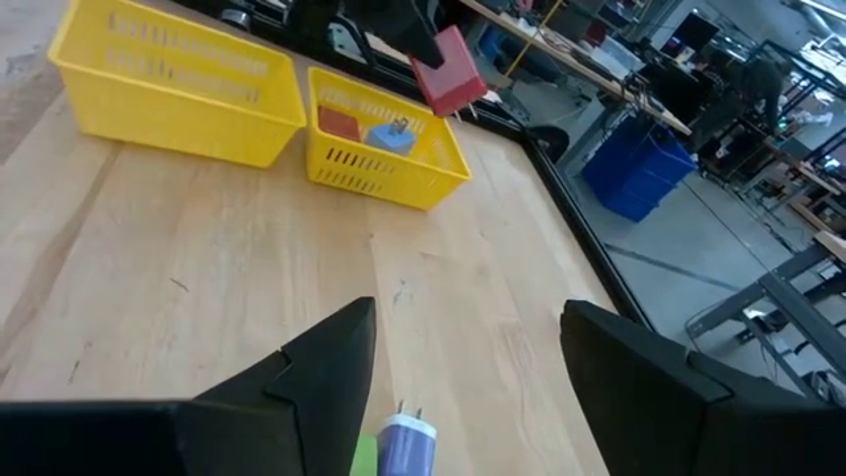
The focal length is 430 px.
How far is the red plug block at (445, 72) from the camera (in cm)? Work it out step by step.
True size ~ 4.7 cm
Opposite edges: (419, 85), (472, 59)
Size in pixels = sqrt((472 - 419)**2 + (85 - 59)**2) = 59 px
Depth = focal length * true size / size in pixels = 430 * 4.7 / 59 = 34.3 cm
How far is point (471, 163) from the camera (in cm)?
55.7
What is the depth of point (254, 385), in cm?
6.2
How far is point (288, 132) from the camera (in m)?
0.322
